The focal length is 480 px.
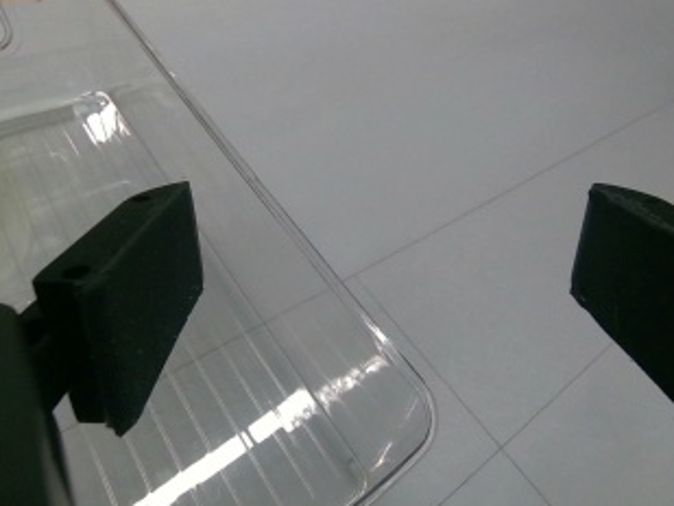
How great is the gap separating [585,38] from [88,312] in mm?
452

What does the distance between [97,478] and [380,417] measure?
0.316 feet

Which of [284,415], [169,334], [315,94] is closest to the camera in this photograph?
[169,334]

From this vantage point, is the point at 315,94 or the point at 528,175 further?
the point at 315,94

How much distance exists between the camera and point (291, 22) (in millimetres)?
348

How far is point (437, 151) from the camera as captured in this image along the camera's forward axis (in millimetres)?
274

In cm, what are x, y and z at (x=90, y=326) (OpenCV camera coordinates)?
(-3.5, 1.0, 6.9)

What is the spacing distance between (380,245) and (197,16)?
234 mm

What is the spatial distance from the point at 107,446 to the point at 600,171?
0.956 ft

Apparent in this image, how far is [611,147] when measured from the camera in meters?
0.300

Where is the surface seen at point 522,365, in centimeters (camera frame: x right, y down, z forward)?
(7.8, 4.7, 19.5)

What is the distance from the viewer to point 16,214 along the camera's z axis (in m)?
0.217

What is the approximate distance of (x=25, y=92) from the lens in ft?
0.877

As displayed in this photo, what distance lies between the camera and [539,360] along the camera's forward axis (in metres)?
0.197

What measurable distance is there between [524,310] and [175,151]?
191 millimetres

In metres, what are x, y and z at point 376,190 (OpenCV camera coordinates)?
(0.021, -0.033, 0.248)

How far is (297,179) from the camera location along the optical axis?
245 millimetres

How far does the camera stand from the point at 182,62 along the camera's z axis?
30.2 centimetres

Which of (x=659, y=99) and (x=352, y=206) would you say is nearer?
(x=352, y=206)

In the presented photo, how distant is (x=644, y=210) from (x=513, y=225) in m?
0.167

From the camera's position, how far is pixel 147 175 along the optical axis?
0.238 metres

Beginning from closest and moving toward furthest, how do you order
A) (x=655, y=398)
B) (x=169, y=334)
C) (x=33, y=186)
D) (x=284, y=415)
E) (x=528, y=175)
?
(x=169, y=334)
(x=284, y=415)
(x=655, y=398)
(x=33, y=186)
(x=528, y=175)
